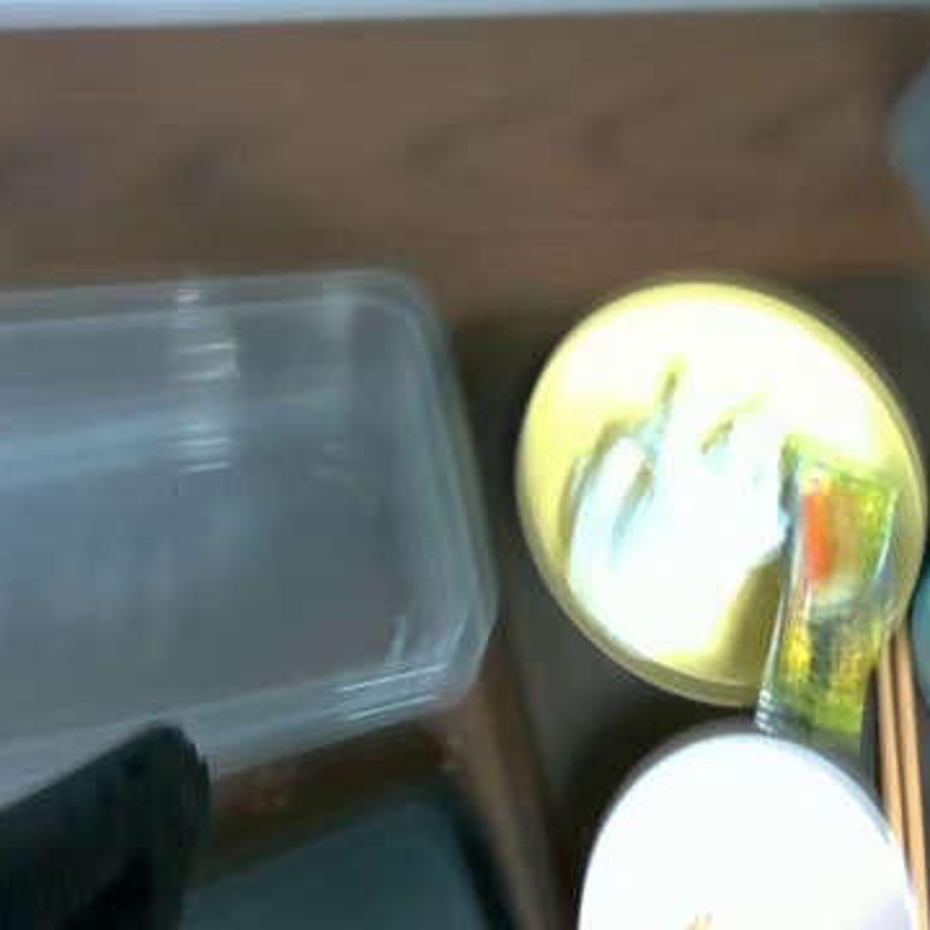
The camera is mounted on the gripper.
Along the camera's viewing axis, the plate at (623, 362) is 39 centimeters out.
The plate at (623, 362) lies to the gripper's right.
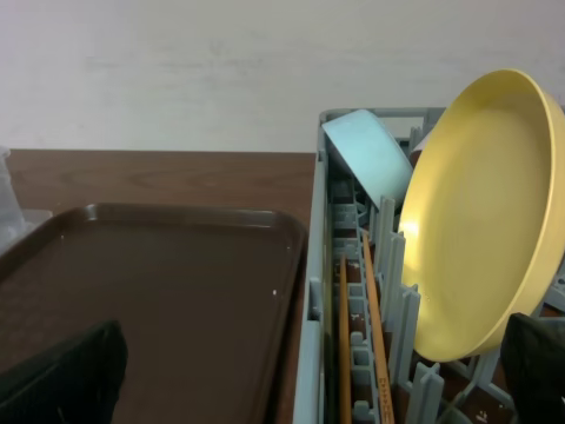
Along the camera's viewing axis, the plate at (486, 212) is 26 centimeters out.
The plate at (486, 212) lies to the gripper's right.
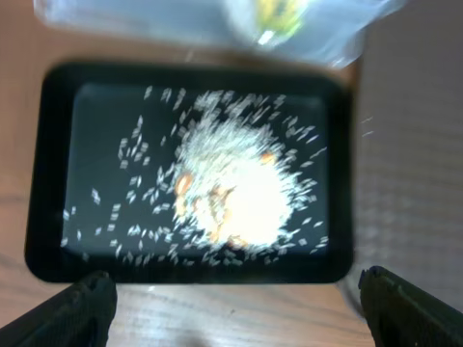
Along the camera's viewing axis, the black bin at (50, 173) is 27 centimeters out.
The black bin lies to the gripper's left.
